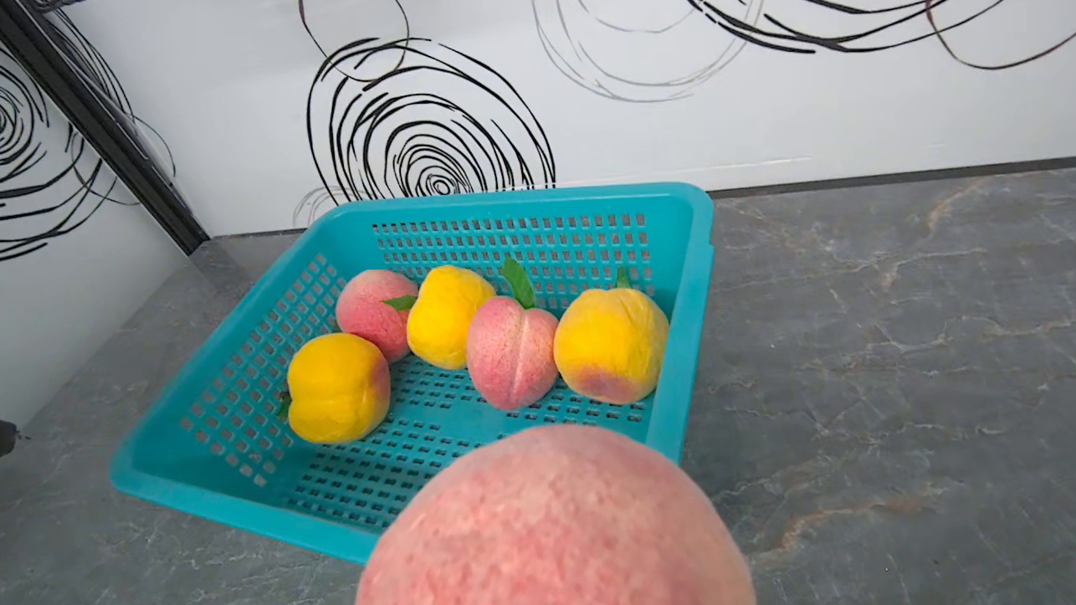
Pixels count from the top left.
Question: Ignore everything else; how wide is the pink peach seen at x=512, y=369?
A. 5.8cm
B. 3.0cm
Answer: A.

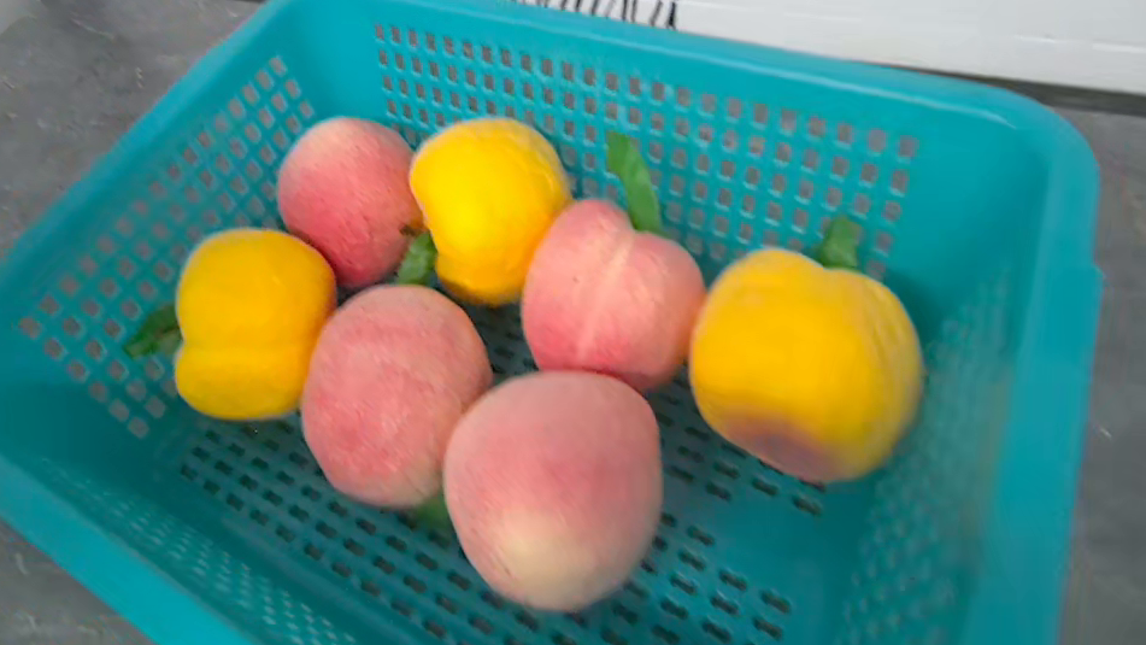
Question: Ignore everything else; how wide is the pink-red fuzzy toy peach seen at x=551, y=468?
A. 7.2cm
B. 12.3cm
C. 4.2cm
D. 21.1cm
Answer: A.

